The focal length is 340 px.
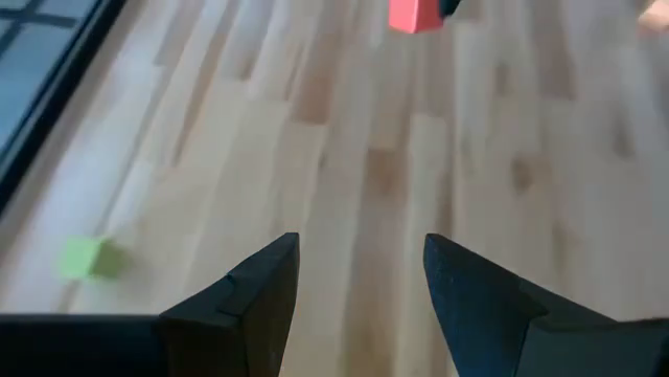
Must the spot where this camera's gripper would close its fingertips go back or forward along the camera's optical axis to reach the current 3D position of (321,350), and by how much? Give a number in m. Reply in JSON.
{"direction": "forward", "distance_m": 0.154}

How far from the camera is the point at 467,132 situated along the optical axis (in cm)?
34.4

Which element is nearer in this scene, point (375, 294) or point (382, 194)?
point (375, 294)

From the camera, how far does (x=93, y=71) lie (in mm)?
371

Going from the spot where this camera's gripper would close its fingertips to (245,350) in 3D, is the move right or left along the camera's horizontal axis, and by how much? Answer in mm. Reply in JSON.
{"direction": "left", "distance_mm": 26}

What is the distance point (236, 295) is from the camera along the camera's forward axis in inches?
2.57

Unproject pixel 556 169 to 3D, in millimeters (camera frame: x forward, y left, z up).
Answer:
(328, -215, 22)

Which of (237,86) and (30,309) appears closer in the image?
(30,309)

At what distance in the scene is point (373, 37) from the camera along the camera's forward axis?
15.58 inches

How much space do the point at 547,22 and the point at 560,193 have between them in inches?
9.08

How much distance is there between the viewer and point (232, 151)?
33.3cm

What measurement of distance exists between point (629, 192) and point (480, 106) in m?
0.161

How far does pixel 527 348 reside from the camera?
0.060m

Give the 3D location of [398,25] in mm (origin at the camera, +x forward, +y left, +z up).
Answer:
(217, -40, 107)

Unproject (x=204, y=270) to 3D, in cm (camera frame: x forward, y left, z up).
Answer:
(28.7, 11.2, -6.7)

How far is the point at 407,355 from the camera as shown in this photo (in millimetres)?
263

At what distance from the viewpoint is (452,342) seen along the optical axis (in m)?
0.087

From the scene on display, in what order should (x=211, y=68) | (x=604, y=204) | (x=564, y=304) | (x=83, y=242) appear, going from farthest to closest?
(x=211, y=68) → (x=604, y=204) → (x=83, y=242) → (x=564, y=304)

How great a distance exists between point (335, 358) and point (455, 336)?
0.201 metres

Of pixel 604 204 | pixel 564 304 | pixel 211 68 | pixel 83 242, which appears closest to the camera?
pixel 564 304

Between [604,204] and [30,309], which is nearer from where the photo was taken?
[30,309]

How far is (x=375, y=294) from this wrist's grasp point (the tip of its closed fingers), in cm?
18.5

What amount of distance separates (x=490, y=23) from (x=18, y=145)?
52.5 centimetres

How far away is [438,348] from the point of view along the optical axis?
0.869 feet

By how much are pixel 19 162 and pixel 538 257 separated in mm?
487

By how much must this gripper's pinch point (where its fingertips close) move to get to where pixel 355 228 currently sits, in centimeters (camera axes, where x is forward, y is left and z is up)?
(19.3, -0.7, -1.4)

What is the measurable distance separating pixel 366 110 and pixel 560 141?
0.657 ft
